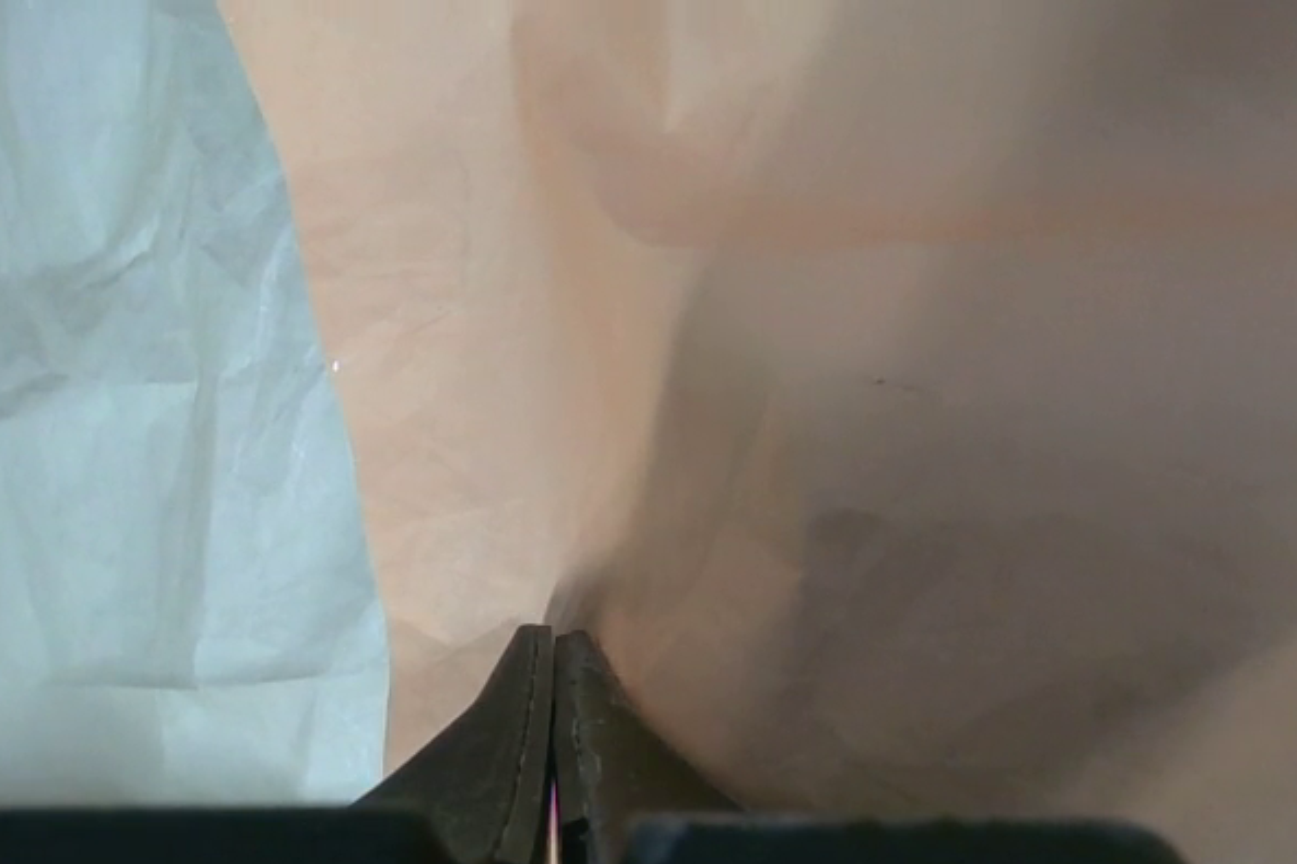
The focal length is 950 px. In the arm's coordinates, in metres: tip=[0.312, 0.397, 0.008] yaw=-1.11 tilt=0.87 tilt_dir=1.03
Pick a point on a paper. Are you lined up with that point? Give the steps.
Paper: at (3, 158)
Where the gripper would land, going straight down: (578, 642)
Offset right in the picture: about -0.146 m
Offset up in the picture: about 0.093 m
Picture right, in the arm's axes = (cos(yaw), sin(yaw)) = (cos(-1.11), sin(-1.11)) = (0.445, -0.896)
Picture up, in the arm's axes = (-sin(yaw), cos(yaw)) = (0.896, 0.445)
Move = offset right * picture right + offset up * picture up = -0.146 * (0.445, -0.896) + 0.093 * (0.896, 0.445) = (0.018, 0.172) m
New position = tip + move = (0.312, 0.397) + (0.018, 0.172) = (0.330, 0.569) m
Distance to move = sqrt(0.018^2 + 0.172^2) = 0.173 m
Lined up (within 0.02 m)? 0.173 >= 0.02, so no
